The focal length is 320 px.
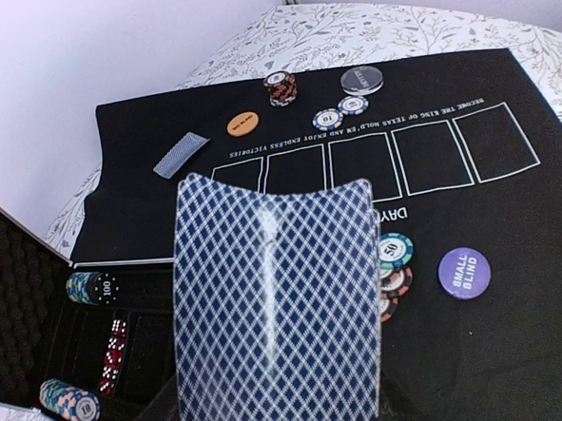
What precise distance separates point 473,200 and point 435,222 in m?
0.046

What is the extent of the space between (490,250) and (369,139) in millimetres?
185

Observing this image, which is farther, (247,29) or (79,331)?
(247,29)

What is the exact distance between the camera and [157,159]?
18.88 inches

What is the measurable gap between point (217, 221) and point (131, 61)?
598 millimetres

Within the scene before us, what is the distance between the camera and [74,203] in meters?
0.513

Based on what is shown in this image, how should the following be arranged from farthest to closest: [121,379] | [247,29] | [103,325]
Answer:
[247,29] → [103,325] → [121,379]

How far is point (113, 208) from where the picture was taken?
0.442 metres

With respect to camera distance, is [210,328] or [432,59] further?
[432,59]

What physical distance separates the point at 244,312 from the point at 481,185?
291mm

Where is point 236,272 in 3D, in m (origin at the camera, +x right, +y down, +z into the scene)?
(-0.011, 0.015, 0.079)

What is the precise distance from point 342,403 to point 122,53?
25.27 inches

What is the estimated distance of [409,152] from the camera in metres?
0.330

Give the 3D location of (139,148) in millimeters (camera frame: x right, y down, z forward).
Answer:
(-238, -103, 504)

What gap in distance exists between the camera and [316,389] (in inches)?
2.68

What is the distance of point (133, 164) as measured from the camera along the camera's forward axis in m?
0.493

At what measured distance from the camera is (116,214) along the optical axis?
17.06 inches

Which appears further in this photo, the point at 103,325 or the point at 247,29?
the point at 247,29

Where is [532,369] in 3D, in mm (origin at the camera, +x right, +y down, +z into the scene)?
(191, 123, 176)

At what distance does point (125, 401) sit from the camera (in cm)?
25.2

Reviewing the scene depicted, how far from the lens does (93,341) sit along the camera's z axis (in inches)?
12.57

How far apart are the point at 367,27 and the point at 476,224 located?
0.444 metres

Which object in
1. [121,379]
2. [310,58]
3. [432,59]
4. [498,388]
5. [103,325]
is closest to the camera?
[498,388]
